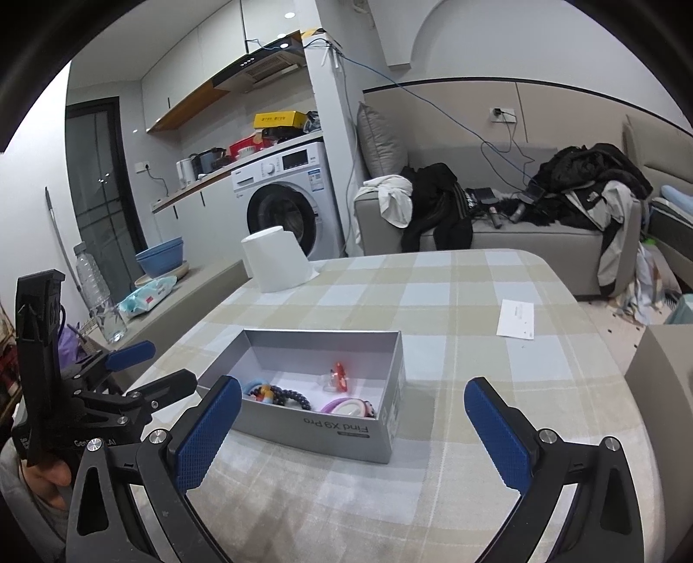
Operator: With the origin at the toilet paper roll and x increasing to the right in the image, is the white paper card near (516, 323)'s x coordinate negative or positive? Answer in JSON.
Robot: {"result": "positive"}
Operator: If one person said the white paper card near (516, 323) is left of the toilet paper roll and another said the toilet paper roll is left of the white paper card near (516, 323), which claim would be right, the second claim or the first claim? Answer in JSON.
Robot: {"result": "the second claim"}
